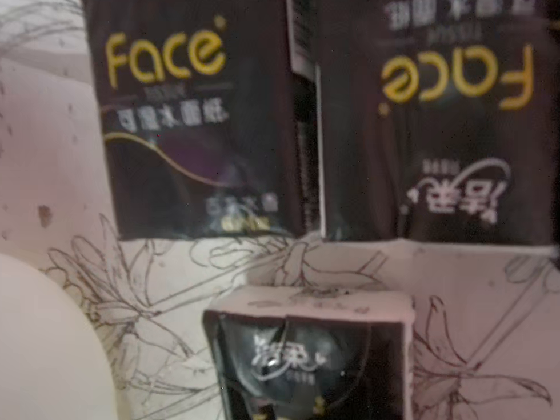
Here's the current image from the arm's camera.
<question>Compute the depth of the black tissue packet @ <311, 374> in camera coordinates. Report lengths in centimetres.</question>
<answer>About 8.0 centimetres.</answer>
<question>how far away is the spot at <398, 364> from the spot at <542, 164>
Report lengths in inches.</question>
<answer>About 1.7 inches.</answer>
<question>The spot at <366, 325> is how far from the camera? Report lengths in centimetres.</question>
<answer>About 7.4 centimetres.</answer>
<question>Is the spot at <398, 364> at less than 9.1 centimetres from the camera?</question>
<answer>Yes.</answer>
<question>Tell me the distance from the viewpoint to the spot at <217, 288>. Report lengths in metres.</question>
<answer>About 0.113 metres.</answer>
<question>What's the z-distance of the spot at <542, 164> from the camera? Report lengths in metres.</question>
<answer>About 0.060 metres.</answer>
